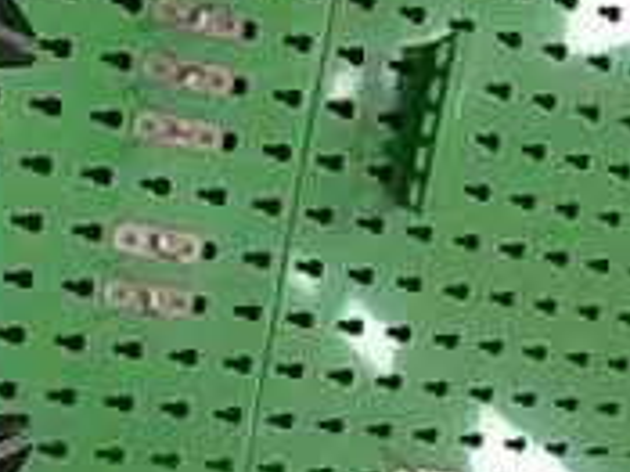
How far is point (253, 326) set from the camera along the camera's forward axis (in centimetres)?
72.5

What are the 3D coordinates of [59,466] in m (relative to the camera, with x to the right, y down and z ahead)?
(-0.228, 0.207, 0.711)

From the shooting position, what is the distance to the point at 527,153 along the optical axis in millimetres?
771

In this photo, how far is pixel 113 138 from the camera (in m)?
0.683

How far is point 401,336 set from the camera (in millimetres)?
779

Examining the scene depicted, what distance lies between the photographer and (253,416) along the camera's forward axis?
0.737 metres

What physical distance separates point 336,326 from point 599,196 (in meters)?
0.297

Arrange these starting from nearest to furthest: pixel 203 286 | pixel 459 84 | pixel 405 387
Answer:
pixel 459 84, pixel 203 286, pixel 405 387

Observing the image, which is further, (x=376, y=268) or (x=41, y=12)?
(x=376, y=268)

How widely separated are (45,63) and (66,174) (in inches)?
3.72

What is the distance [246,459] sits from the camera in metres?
0.741

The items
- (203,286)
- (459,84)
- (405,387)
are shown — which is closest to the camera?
(459,84)

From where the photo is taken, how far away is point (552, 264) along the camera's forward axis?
0.769 m

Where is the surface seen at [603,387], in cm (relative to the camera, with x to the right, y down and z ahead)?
(30.4, 16.0, 80.0)

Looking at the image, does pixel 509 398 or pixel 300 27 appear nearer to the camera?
pixel 300 27

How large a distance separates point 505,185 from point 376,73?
168 mm

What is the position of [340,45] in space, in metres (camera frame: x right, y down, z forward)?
(0.024, -0.173, 0.707)

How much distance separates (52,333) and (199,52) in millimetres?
277

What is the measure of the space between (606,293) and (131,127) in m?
0.495

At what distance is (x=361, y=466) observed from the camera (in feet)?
2.502

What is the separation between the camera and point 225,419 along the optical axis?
29.10 inches

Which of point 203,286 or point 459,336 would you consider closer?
point 203,286

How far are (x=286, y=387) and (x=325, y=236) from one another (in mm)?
148
